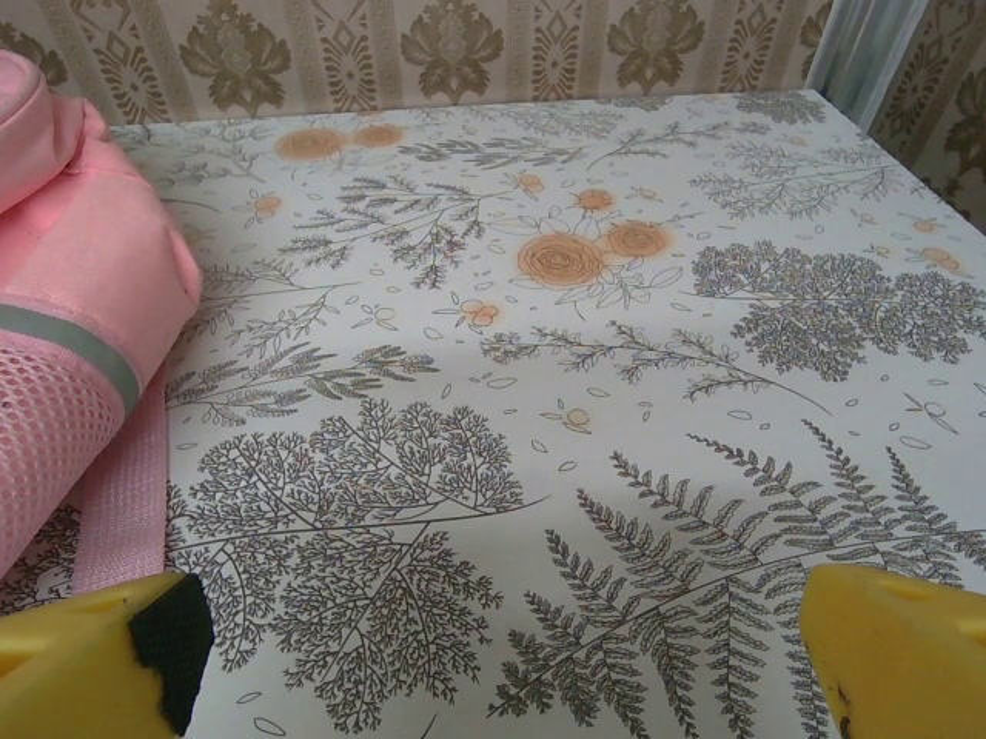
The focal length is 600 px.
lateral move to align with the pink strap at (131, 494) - 12.0 centimetres left.
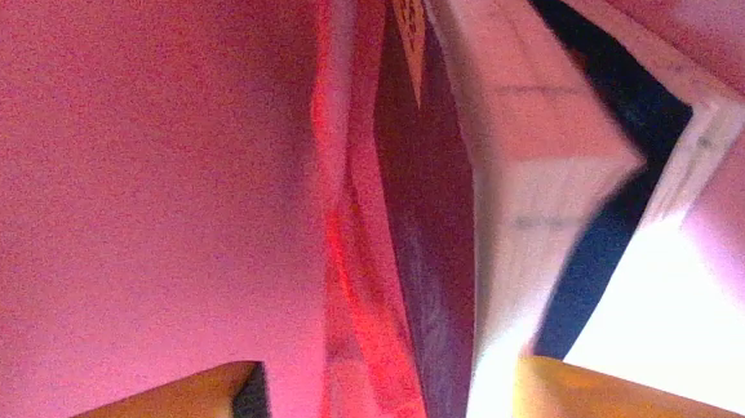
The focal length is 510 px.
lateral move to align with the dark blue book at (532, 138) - 2.2 centimetres right.
